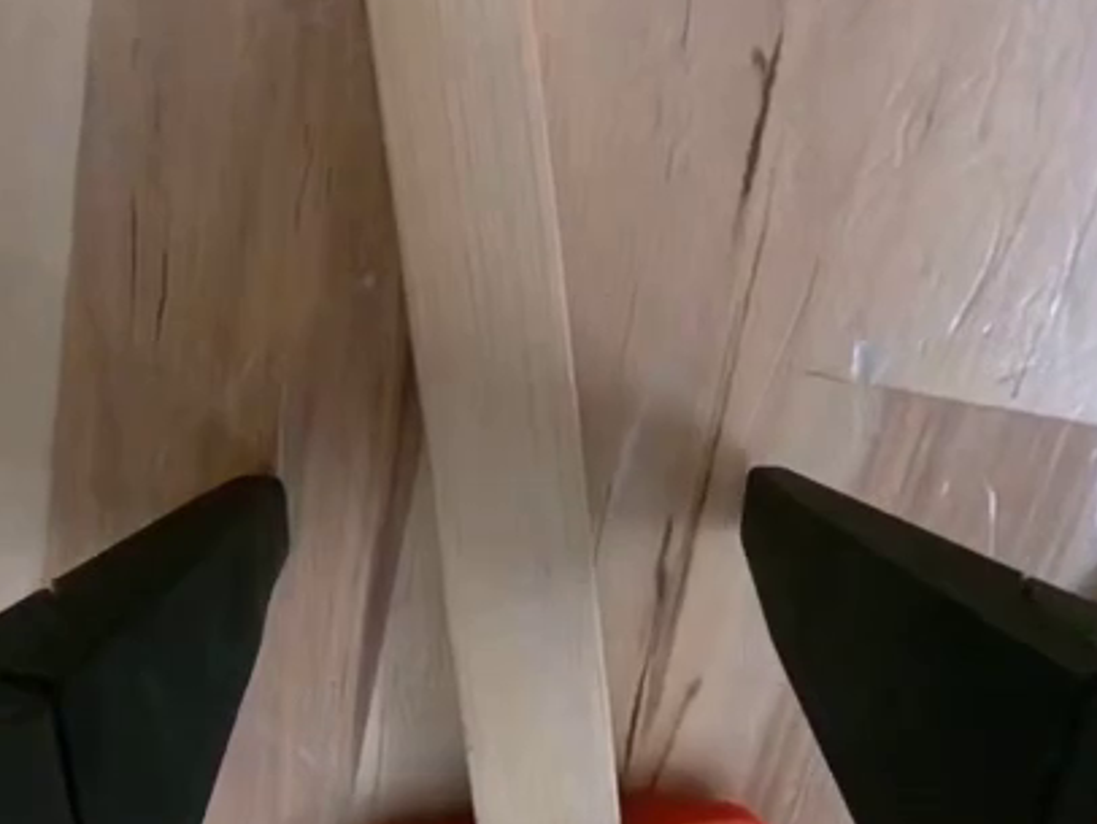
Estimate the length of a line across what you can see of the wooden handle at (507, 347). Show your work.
Actual size ≈ 1.8 cm
Endpoints: (413, 358), (572, 341)
Size in pixels = sqrt((572 - 413)^2 + (358 - 341)^2) = 160 px
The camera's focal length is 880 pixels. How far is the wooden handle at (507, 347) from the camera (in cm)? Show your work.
Depth = focal length * actual size / size in pixels = 880 * 1.8 / 160 = 9.9 cm
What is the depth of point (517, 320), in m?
0.10
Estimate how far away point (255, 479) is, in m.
0.10
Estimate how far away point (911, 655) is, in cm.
7.5
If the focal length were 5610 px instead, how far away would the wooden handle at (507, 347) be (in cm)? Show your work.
Depth = focal length * actual size / size in pixels = 5610 * 1.8 / 160 = 63.1 cm
